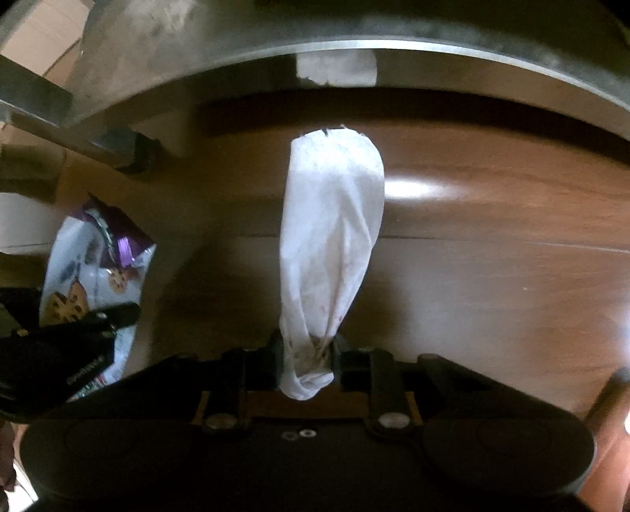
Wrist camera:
Between the surface at 390,271 and the surface at 87,228, what's the distance? (in cm) No need to be exact.
19 centimeters

the depth at the crumpled white tissue @ 331,236? (in cm) No need to be exact.
12 centimeters

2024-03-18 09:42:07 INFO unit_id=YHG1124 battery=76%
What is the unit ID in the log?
The unit ID is YHG1124.

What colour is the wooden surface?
The wooden surface is brown.

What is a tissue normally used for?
A tissue is normally used for wiping things or blowing your nose.

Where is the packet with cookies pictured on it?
It is to the left of the crumpled item held in the central gripper.

